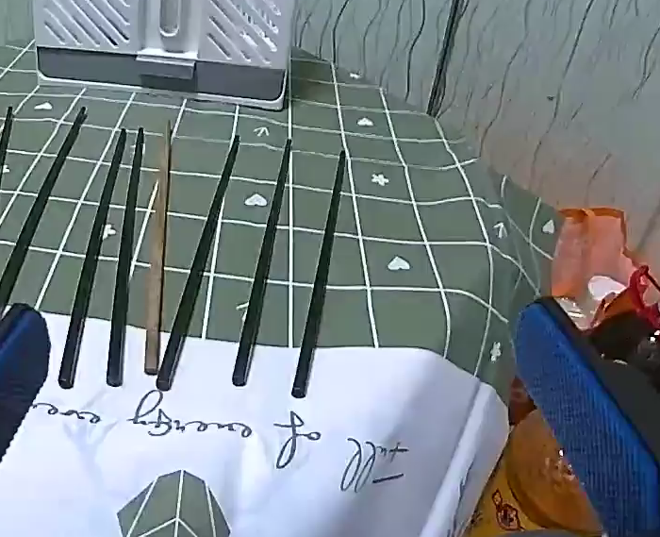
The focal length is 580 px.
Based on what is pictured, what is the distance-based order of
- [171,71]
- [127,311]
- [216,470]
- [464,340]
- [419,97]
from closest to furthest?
[216,470] < [127,311] < [464,340] < [171,71] < [419,97]

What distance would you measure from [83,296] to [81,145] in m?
0.163

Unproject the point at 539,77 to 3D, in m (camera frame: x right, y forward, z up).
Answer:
(0.309, 0.769, 0.262)

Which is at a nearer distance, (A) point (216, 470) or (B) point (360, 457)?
(A) point (216, 470)

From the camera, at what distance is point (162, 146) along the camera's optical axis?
1.424 ft

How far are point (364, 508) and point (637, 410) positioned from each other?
23.3 centimetres

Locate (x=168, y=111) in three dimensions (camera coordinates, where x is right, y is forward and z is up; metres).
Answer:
(-0.141, 0.479, 0.134)

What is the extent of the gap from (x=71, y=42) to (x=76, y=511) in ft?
1.333

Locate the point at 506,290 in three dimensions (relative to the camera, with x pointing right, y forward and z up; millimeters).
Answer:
(131, 420, -19)

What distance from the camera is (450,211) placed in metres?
0.440

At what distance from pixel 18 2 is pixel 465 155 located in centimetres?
83.0

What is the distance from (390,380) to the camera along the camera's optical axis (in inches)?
12.41

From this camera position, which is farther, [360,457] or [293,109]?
[293,109]

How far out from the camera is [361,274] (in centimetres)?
37.6

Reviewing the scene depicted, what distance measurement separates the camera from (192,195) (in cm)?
39.8

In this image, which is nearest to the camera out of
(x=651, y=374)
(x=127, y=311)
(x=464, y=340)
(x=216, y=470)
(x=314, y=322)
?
(x=216, y=470)

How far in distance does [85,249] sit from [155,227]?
4.8 centimetres

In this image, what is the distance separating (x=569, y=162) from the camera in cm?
84.8

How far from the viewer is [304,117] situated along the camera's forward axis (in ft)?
1.699

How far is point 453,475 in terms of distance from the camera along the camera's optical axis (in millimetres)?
373

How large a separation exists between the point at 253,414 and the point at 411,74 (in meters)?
0.662

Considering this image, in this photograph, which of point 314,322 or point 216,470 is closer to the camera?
point 216,470

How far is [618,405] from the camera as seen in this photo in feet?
0.267
